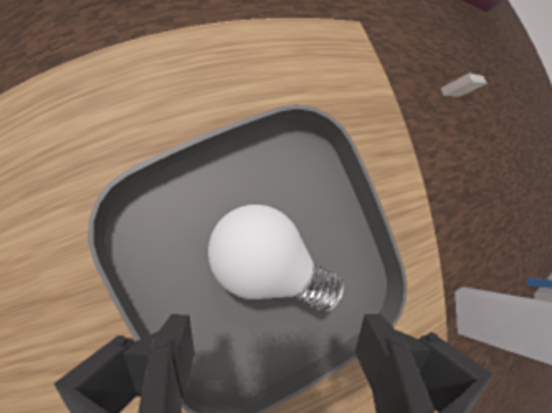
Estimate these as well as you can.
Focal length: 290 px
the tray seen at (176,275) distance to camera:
0.178 m
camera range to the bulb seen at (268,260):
0.140 m
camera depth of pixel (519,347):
0.860 m
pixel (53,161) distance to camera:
0.164 m
